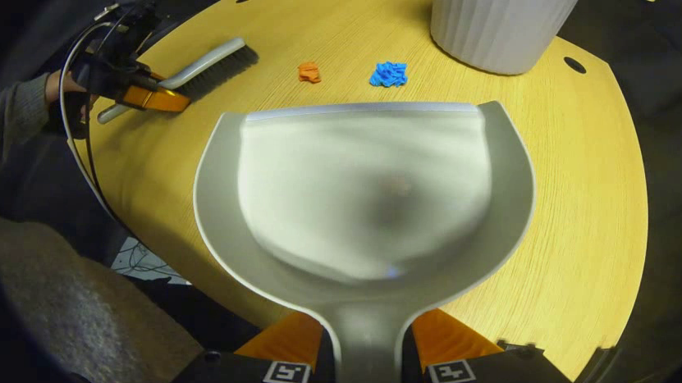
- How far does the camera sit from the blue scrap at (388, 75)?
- The blue scrap at (388, 75) is at a depth of 300 millimeters.
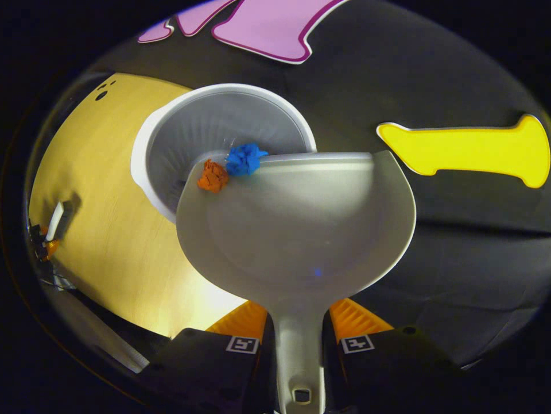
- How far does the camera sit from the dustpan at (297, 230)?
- The dustpan at (297, 230) is at a depth of 174 millimeters.
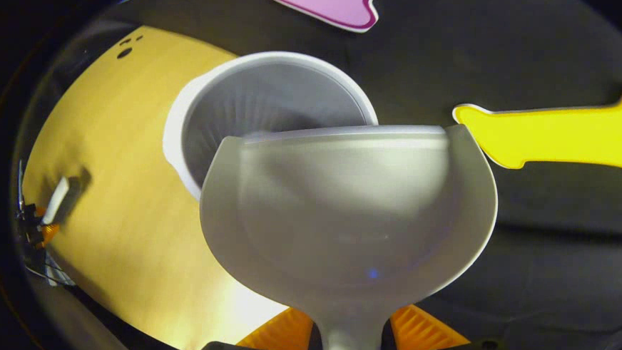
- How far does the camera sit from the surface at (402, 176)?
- The surface at (402, 176) is at a depth of 170 millimeters.
